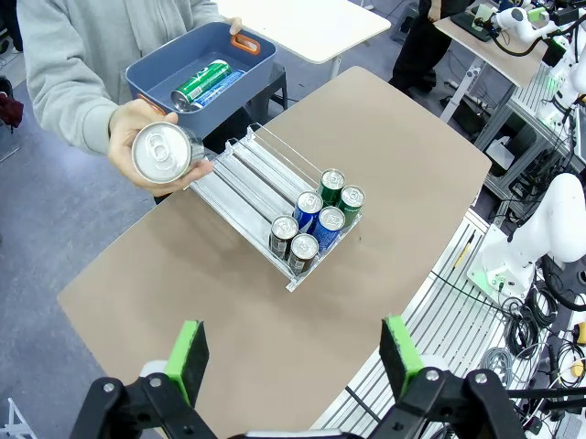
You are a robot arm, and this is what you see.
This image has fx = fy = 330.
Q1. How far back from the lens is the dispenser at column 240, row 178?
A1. about 80.5 cm

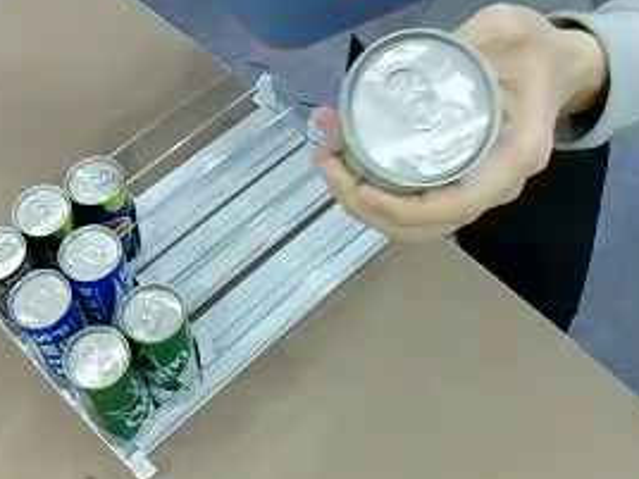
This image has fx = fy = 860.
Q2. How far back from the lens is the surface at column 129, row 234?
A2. about 77.0 cm

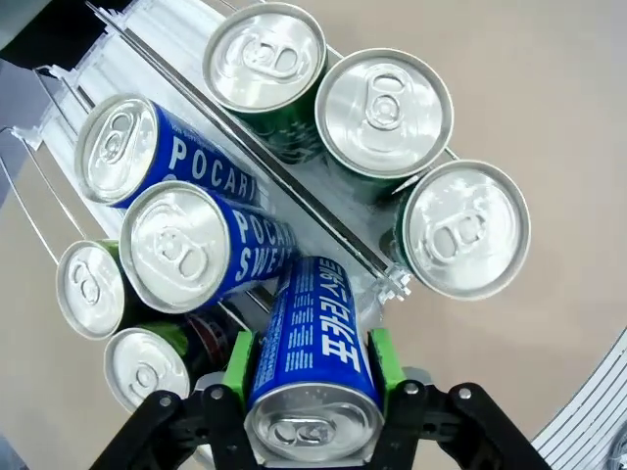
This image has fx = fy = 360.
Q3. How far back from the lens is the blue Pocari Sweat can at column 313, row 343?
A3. about 11.9 cm

